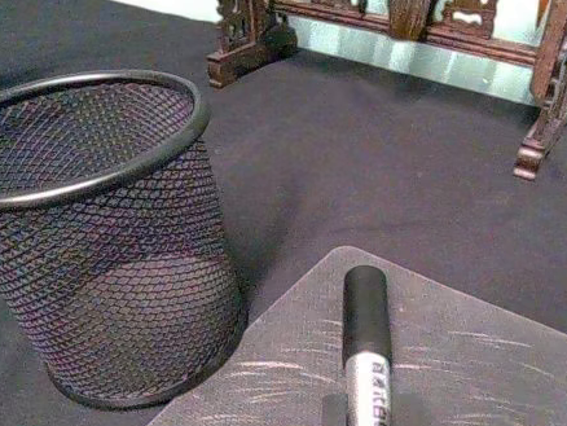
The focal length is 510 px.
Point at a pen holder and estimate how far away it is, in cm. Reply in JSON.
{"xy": [78, 242], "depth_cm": 14.0}
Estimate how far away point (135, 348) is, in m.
0.17
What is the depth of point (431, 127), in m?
0.36
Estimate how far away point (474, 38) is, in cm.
32.7
